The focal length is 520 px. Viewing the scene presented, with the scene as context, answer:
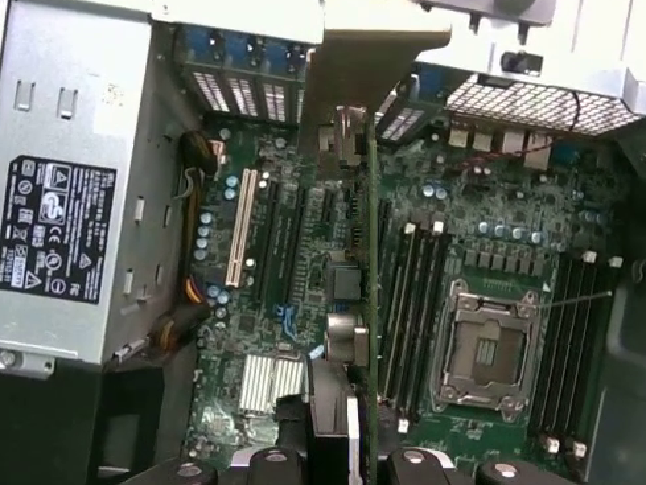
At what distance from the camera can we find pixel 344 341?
0.135 m

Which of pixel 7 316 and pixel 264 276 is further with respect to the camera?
pixel 264 276

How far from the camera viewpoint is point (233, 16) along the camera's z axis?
0.793ft

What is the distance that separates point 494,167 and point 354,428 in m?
0.316

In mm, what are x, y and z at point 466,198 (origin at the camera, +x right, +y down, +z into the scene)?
(108, -32, 397)

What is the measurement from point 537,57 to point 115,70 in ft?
0.644

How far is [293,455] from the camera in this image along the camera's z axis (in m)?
0.108

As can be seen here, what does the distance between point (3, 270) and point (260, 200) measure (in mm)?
187

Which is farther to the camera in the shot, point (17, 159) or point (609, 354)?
point (609, 354)

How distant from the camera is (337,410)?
4.86 inches

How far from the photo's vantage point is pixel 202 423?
38.3cm

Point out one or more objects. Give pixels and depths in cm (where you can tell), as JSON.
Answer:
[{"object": "socket", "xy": [484, 340], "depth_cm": 39.4}, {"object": "gpu", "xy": [361, 274]}]

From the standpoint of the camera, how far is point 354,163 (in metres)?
0.129

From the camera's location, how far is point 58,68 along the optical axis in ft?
0.784

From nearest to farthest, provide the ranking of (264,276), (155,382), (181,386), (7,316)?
(7,316) < (155,382) < (181,386) < (264,276)

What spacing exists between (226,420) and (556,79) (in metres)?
0.309

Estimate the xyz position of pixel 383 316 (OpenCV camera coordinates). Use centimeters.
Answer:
(4.5, 5.6, 39.0)

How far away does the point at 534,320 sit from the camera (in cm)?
39.7
